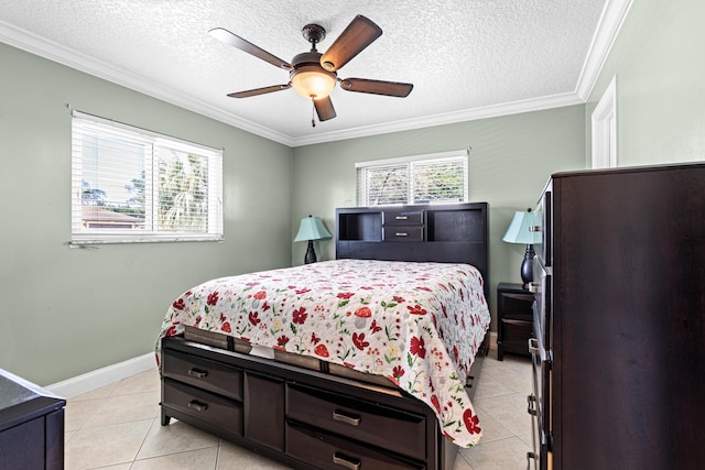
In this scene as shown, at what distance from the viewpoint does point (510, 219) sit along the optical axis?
3561mm

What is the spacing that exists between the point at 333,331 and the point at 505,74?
2.60 m

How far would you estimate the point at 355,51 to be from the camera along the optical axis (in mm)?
1878

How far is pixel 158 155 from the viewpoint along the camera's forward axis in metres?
3.20

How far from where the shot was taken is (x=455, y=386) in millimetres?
1415

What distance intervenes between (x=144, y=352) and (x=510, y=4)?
388cm

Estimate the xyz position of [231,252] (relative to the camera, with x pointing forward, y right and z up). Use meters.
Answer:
(3.91, -1.39, -0.20)

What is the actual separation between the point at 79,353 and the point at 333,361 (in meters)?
2.25

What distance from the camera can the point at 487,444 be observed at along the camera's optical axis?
1983 mm

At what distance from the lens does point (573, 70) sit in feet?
9.23

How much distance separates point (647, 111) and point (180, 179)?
11.9 ft

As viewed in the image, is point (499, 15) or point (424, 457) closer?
point (424, 457)

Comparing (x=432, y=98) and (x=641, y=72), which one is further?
(x=432, y=98)

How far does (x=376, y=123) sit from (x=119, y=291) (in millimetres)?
3178

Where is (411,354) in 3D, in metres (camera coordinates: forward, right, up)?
(1.44, 0.25, -0.51)

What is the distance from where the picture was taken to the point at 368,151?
4.36 meters

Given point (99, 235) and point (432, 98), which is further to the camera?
point (432, 98)

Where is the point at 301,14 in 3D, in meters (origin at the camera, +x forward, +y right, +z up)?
(2.07, -0.31, 1.34)

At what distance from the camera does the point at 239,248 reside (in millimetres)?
4012

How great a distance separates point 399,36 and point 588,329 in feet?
7.04

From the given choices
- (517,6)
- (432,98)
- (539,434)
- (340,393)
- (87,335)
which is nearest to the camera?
(539,434)

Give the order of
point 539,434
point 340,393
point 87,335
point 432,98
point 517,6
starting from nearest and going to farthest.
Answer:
point 539,434
point 340,393
point 517,6
point 87,335
point 432,98

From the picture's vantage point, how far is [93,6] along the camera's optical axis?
78.8 inches
